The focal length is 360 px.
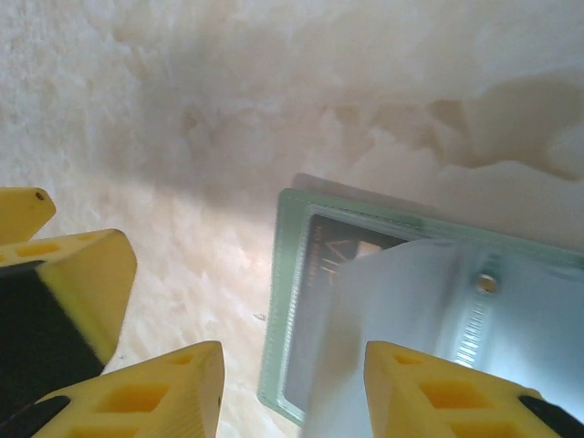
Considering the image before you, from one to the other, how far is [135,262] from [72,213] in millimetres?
224

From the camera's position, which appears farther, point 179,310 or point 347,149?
point 179,310

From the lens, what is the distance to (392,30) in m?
0.122

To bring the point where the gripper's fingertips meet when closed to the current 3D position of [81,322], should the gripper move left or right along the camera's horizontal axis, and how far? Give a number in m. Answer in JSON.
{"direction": "left", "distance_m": 0.057}

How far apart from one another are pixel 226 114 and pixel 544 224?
0.457 feet

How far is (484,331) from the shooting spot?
114 mm

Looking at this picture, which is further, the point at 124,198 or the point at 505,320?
the point at 124,198

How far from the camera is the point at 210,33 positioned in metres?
0.178

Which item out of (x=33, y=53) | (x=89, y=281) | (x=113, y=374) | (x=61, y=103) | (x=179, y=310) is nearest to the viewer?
(x=113, y=374)

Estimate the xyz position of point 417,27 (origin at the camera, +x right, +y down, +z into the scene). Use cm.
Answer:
(4.1, -6.4, 11.7)

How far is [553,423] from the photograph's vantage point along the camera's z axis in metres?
0.056

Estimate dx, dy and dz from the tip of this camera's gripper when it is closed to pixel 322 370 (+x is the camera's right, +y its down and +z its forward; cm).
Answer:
(1.2, 2.7, 5.7)

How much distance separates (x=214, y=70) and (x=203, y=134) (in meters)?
0.032

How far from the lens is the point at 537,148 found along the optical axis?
0.101 meters

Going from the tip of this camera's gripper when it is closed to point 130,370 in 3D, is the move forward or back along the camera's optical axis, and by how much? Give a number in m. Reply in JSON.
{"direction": "back", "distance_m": 0.019}

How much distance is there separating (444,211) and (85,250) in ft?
0.363

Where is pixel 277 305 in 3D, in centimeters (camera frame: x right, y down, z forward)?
(-0.7, 3.9, 16.9)

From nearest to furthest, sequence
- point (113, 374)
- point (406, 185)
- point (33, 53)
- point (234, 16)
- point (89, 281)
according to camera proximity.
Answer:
point (113, 374) → point (89, 281) → point (406, 185) → point (234, 16) → point (33, 53)

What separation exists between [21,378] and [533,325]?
0.138 metres

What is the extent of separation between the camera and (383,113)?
0.128 m

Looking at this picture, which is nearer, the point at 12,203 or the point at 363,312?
the point at 363,312

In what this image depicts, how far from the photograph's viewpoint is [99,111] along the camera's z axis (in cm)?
25.5

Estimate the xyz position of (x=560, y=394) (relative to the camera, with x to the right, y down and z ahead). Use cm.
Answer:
(7.8, 5.0, 10.3)

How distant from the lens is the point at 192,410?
0.070 meters

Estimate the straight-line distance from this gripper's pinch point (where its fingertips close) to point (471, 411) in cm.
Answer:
4.5

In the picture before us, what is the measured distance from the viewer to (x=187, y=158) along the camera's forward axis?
0.653 ft

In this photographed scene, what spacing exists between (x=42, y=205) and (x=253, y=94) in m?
0.124
